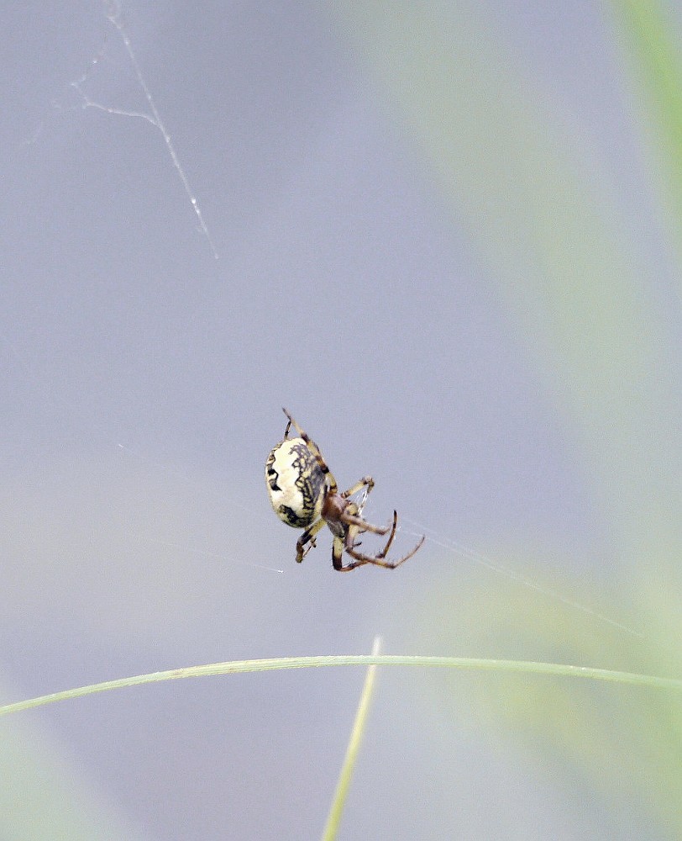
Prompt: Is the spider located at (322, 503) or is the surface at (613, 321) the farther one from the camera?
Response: The spider located at (322, 503)

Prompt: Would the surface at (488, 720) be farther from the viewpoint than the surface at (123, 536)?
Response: No

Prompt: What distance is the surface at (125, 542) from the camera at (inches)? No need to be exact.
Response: Approximately 6 inches

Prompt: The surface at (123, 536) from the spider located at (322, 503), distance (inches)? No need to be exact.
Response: Approximately 2 inches

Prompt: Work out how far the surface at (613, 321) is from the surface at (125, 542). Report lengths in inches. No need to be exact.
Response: Approximately 4 inches

